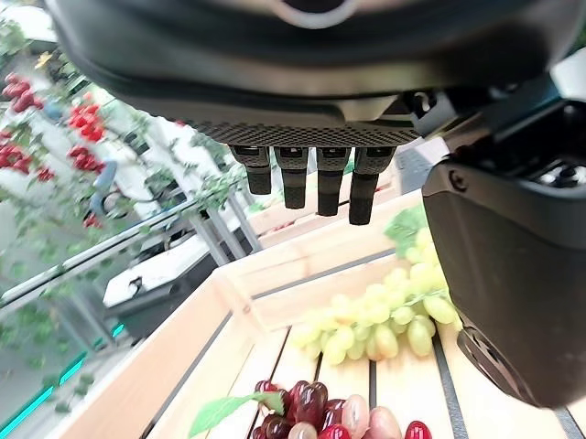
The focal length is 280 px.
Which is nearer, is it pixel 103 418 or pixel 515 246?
pixel 515 246

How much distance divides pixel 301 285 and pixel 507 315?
37.0 cm

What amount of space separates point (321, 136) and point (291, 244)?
33.4cm

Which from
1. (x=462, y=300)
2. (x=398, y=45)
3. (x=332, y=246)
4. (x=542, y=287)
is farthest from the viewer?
(x=332, y=246)

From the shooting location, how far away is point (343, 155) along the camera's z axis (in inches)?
5.09

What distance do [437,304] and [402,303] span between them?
0.034 metres

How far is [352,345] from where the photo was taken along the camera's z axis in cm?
31.2

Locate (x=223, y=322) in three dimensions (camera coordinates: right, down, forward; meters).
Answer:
(-0.128, 0.140, 0.421)

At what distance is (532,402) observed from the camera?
8.6cm

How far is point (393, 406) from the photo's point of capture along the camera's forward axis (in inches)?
9.75

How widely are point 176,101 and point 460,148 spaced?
6.2 centimetres

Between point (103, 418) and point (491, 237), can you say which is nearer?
point (491, 237)

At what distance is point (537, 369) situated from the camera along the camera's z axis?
3.10 inches

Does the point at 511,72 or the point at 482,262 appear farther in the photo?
the point at 482,262

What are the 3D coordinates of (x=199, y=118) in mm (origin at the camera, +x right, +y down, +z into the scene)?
(-25, -25, 63)

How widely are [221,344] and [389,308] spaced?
0.245 m

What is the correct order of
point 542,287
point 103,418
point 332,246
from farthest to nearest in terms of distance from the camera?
point 332,246
point 103,418
point 542,287

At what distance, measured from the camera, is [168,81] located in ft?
0.170

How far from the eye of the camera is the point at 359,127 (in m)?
0.075

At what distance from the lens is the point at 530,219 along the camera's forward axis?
52 millimetres

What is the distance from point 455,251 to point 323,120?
5.0 cm

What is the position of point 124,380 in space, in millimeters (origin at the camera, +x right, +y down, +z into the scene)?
(-187, 152, 281)

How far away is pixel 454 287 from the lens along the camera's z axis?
0.091 metres
